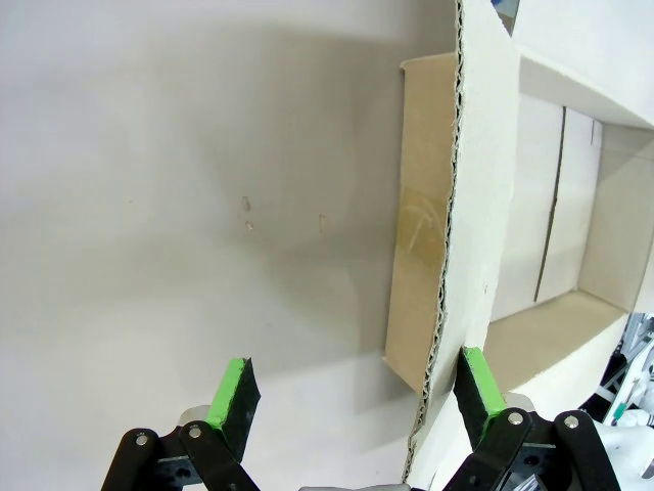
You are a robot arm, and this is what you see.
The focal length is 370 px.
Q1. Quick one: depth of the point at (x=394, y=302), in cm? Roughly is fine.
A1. Roughly 30 centimeters from the viewpoint.

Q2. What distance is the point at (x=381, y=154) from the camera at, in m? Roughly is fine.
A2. About 0.26 meters from the camera.

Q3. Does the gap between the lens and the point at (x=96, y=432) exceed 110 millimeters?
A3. Yes.

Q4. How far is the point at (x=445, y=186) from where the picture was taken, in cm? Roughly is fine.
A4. It's about 22 centimeters away.

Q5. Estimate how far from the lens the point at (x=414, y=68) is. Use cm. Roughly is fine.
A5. 24 centimeters from the camera.

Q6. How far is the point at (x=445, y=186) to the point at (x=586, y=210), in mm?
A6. ~330 millimeters

